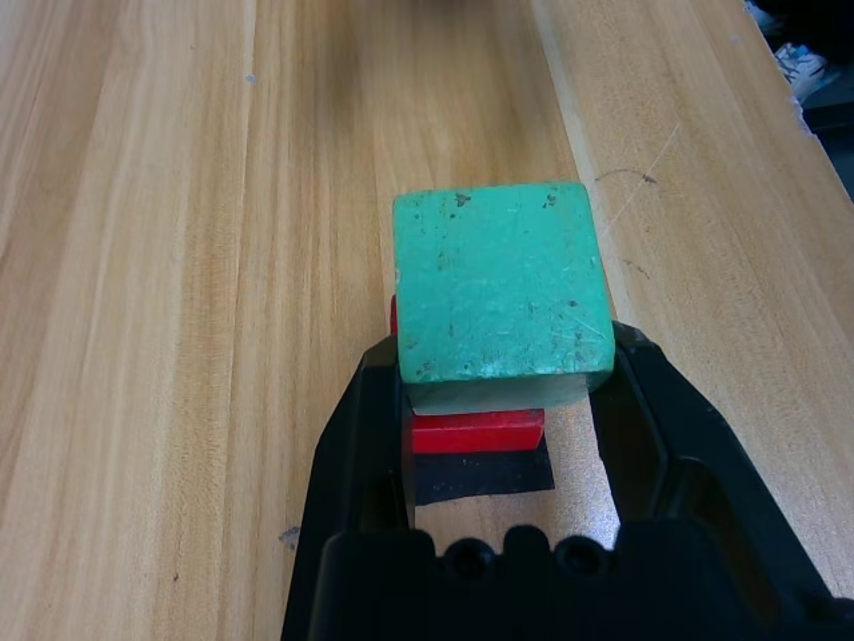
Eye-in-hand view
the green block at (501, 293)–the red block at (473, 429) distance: 5.0 cm.
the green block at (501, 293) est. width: 3.9 cm.
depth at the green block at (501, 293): 9.7 cm.
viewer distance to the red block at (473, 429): 13.5 cm.
